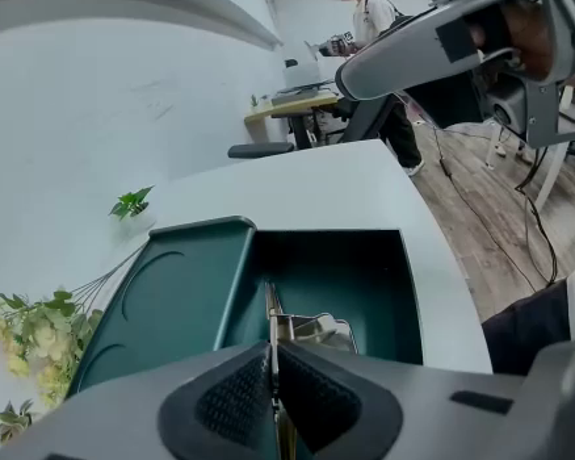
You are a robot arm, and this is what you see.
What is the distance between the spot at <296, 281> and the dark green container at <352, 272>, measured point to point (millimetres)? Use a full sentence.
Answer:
A straight line from the spot at <296, 281> to the dark green container at <352, 272> would be 58 mm long.
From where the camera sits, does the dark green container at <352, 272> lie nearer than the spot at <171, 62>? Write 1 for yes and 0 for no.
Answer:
1
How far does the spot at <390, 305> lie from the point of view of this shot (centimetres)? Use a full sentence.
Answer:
The z-distance from the camera to the spot at <390, 305> is 16.5 cm.
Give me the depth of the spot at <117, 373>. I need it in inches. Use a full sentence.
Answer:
The distance from the camera to the spot at <117, 373> is 3.9 in.
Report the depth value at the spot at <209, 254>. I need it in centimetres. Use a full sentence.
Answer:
In this image, the depth of the spot at <209, 254> is roughly 17.0 cm.
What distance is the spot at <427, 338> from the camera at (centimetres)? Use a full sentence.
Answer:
The camera is separated from the spot at <427, 338> by 13.7 cm.
